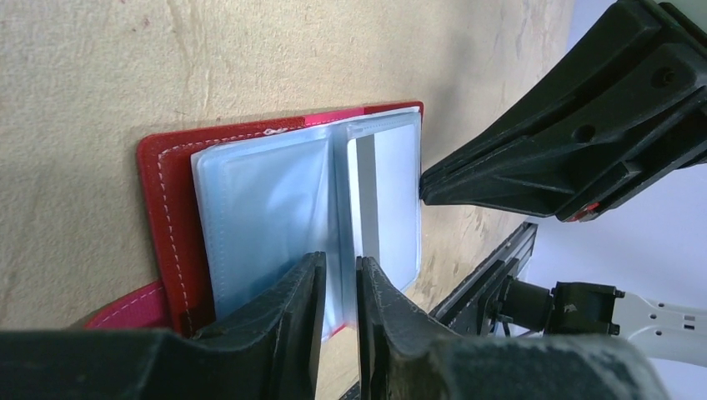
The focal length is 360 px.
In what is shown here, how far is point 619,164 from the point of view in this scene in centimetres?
17.3

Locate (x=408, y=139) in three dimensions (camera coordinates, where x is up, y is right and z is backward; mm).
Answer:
(32, 25, -177)

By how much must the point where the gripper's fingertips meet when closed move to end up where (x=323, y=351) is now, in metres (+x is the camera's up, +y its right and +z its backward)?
(-0.051, -0.010, -0.034)

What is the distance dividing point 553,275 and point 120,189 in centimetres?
84.0

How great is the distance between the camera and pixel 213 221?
0.10 meters

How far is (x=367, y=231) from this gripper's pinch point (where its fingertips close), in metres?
0.02

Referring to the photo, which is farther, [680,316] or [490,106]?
[680,316]

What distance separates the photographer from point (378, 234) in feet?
0.55

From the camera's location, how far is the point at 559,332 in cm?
44.4

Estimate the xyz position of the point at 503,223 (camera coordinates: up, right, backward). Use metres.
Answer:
(-0.028, 0.199, -0.494)

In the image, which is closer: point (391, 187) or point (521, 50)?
point (391, 187)

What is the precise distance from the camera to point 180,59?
94 mm

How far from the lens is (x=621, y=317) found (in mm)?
417

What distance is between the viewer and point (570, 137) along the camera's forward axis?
16.2cm

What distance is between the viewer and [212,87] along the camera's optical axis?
0.10m

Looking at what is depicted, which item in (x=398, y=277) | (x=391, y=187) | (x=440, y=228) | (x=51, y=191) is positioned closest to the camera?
(x=51, y=191)

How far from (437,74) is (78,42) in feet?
0.62

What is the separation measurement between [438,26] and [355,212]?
138 mm

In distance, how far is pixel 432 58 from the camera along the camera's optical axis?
214 millimetres

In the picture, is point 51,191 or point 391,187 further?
point 391,187

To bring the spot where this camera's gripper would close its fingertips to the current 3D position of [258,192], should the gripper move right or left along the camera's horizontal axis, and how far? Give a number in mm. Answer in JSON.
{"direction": "left", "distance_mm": 24}

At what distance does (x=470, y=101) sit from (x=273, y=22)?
207 millimetres

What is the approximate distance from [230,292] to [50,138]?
0.06 m

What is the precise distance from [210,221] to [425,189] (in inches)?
4.78

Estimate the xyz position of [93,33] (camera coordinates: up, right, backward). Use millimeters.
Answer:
(37, -58, -78)

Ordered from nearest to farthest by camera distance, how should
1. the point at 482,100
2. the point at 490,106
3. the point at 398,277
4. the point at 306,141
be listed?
the point at 306,141, the point at 398,277, the point at 482,100, the point at 490,106

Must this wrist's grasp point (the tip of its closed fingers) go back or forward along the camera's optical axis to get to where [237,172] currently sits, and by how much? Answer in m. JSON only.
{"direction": "back", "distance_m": 0.043}
